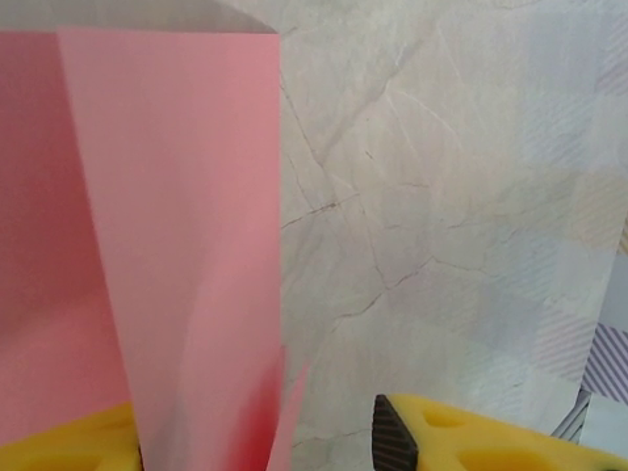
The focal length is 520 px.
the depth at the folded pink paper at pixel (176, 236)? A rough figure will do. About 5 inches.
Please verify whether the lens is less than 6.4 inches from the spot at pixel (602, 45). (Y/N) N.
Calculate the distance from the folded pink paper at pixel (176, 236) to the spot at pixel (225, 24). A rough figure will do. About 2 inches.
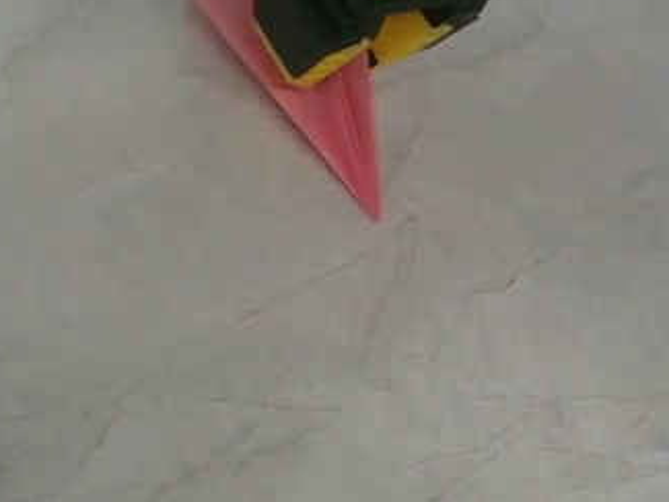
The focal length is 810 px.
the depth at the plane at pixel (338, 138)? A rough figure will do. About 15 inches.
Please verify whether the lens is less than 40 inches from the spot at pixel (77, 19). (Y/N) Y.
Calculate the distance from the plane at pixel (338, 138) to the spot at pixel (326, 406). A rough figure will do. About 5 inches.
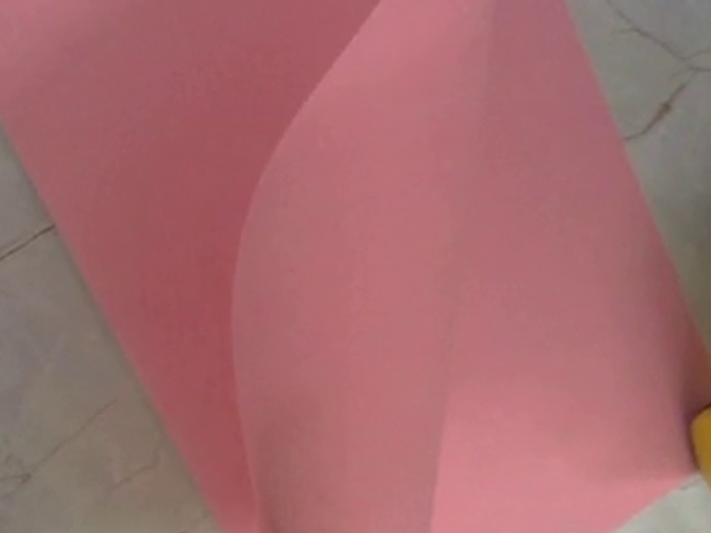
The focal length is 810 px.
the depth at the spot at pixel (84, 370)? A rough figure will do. About 5 inches.
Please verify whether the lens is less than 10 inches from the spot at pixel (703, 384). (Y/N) Y.
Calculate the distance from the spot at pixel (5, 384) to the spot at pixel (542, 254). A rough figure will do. About 4 inches.
